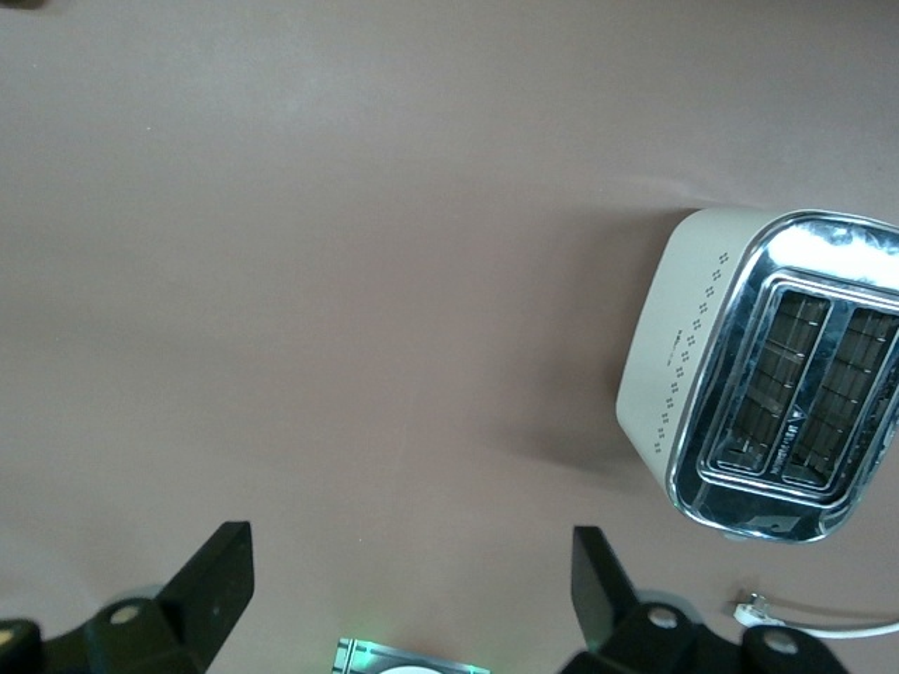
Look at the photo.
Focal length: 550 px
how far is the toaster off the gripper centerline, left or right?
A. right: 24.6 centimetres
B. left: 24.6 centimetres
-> A
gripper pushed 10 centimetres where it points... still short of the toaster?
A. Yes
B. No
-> A
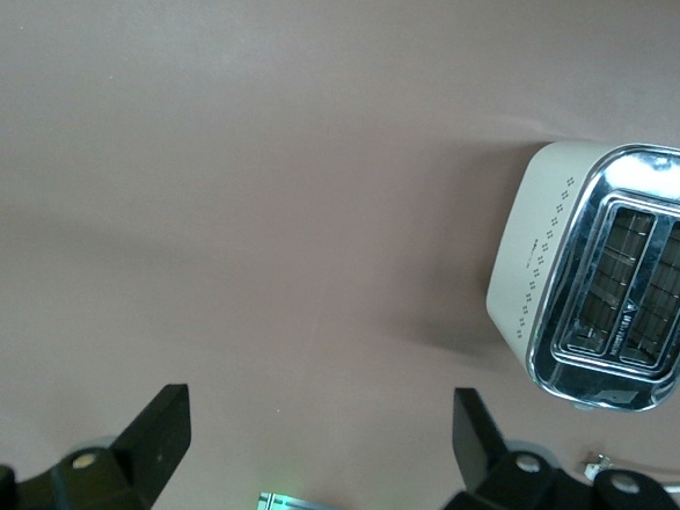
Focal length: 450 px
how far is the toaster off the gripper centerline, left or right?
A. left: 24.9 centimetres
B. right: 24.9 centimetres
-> B
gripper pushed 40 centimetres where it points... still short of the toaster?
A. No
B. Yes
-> A
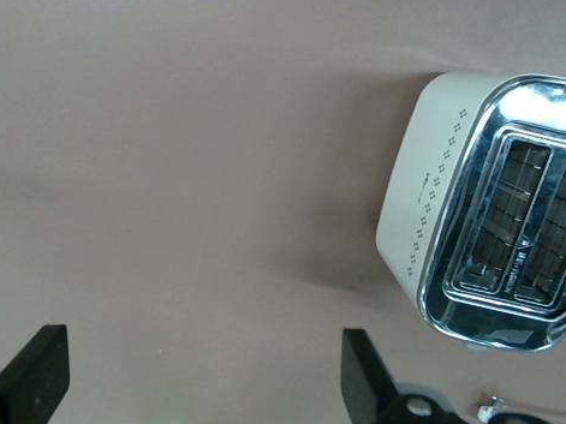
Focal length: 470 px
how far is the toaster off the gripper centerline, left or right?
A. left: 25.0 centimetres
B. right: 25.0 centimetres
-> B
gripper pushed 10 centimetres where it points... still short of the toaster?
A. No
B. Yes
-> B
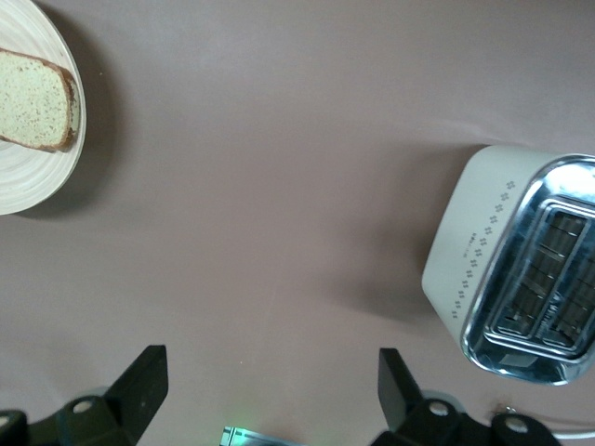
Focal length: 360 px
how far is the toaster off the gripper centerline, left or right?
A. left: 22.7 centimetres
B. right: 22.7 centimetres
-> B
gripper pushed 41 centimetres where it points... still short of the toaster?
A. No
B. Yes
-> A
